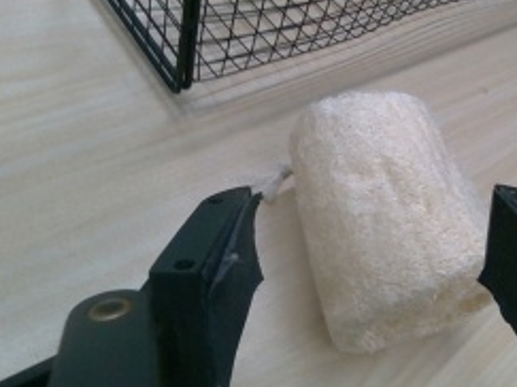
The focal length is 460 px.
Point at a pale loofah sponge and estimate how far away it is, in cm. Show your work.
Location: (392, 207)
Opposite edges: (305, 236), (474, 193)
Span in pixels = sqrt((474 - 305)^2 + (236 - 193)^2) = 174 px
Physical span: about 5.7 cm
Distance = focal length * physical span / span in pixels = 460 * 5.7 / 174 = 15.1 cm
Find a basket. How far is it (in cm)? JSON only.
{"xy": [228, 5], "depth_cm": 24.8}
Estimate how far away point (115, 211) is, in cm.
16.8
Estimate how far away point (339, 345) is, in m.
0.153
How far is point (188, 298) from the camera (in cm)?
7.0
